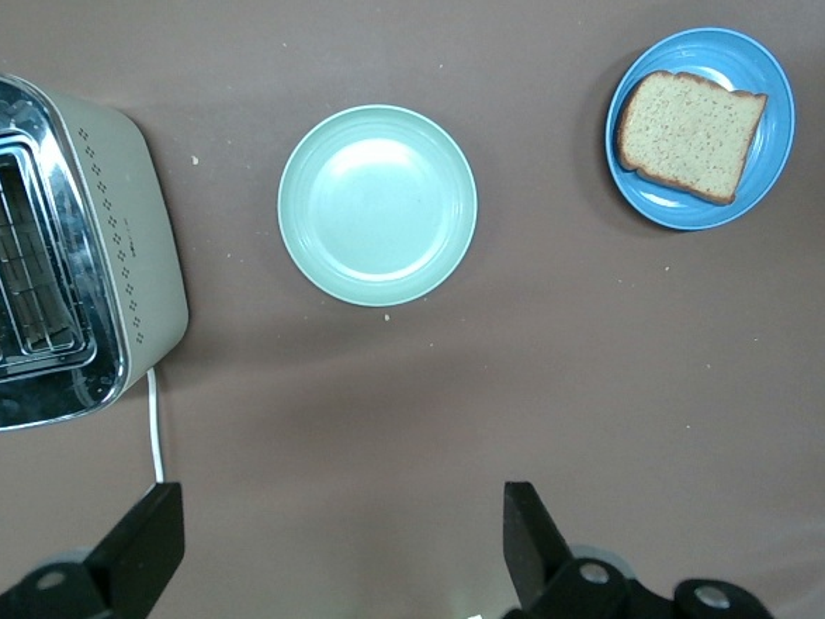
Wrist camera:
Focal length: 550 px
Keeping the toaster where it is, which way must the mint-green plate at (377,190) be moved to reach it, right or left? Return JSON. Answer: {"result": "left"}
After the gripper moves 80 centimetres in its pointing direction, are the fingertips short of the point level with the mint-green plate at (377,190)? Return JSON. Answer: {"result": false}
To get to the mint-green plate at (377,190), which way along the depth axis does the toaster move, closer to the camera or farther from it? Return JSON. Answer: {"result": "farther"}
